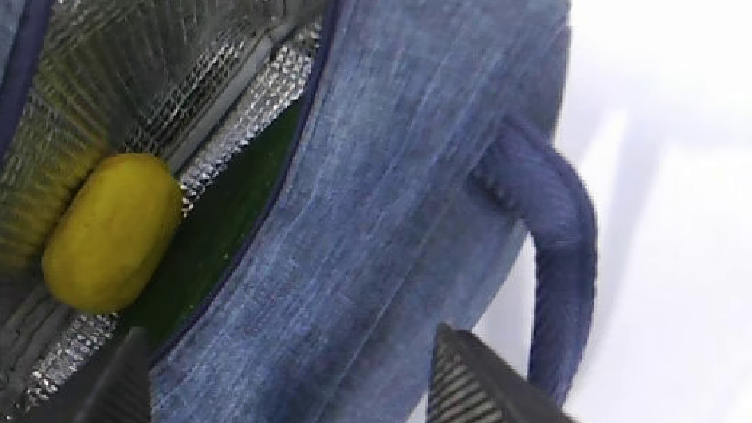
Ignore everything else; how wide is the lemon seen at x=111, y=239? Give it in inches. 1.6 in.
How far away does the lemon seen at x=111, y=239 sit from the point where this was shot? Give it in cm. 26.0 cm.
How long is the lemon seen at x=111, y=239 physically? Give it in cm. 6.4 cm.
